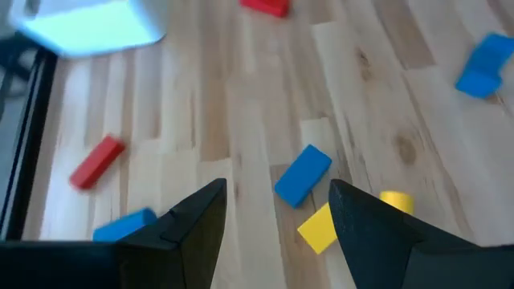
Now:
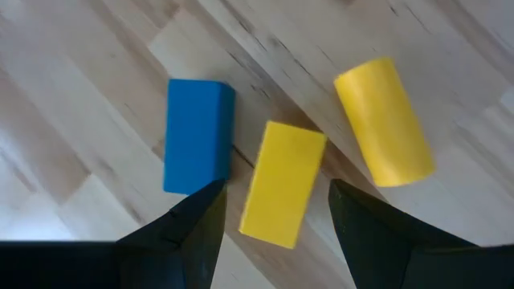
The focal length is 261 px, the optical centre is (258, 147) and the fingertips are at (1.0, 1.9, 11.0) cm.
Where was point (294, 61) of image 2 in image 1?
[365, 173]
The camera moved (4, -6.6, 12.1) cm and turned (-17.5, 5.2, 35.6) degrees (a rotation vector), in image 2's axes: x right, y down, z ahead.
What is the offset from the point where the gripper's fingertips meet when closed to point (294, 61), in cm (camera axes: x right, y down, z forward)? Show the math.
Match in image 1: (365, 173)
Lens distortion: small
With the camera's turn undone = (365, 173) rotated by (17.5, -5.2, -35.6) degrees = (315, 36)
Shift in y = 36 - 61 = -25 px
Pixels from centre = 36 - 147 = -111 px
Depth = (focal length * move down - pixels from centre * move ahead) / shift = (261 * (-6.6) - (-111) * 12.1) / (-25) = (-1722.6 - (-1343.1)) / (-25) = -379.5 / (-25) = 15.2 cm
Right of the camera = (x - centre x) * depth / focal length = (294 - 258) * 15.2 / 261 = 2.1 cm
Down from the camera = (y - centre y) * depth / focal length = (61 - 147) * 15.2 / 261 = -5.0 cm
From the fingertips = (right, down, depth) - fingertips = (2.1, -5.0, 15.2) - (1.0, 1.9, 11.0) = (1.1, -6.9, 4.2) cm
Would closing now pinch that exact spot? no
